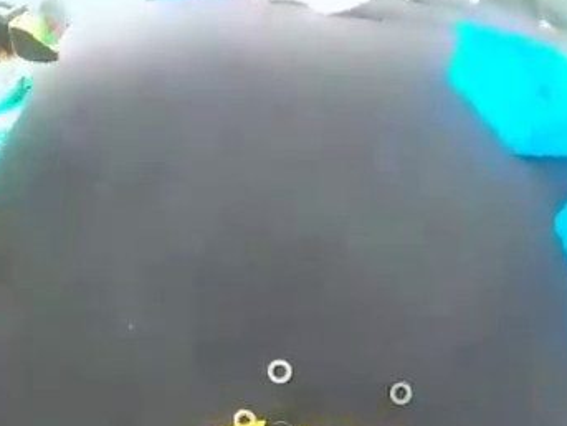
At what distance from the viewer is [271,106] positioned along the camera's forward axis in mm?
230

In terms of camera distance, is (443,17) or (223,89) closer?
(223,89)

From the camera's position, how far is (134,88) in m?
0.25

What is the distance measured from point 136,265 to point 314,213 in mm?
93

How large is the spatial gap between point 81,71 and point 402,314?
12.91 inches

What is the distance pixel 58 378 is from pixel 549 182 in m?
0.33

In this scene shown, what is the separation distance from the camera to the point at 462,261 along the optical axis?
0.17 metres

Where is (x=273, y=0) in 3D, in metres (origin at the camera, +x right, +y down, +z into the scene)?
(-0.012, -0.253, 0.359)

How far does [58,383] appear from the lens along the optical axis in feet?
0.39

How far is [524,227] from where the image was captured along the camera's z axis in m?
0.18

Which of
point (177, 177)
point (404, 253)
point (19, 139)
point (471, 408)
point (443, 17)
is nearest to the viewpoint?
point (471, 408)

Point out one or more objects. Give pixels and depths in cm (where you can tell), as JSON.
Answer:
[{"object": "small washer", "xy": [245, 418]}, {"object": "dark matte table", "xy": [237, 152], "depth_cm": 20.3}]

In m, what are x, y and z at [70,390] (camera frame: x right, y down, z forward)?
(-0.096, 0.075, 0.119)

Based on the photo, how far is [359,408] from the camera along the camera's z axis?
0.402 feet

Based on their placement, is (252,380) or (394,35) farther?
(394,35)

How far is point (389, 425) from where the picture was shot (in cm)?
11.8

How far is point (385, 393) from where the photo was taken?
0.413 feet

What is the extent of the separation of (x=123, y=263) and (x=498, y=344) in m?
0.19
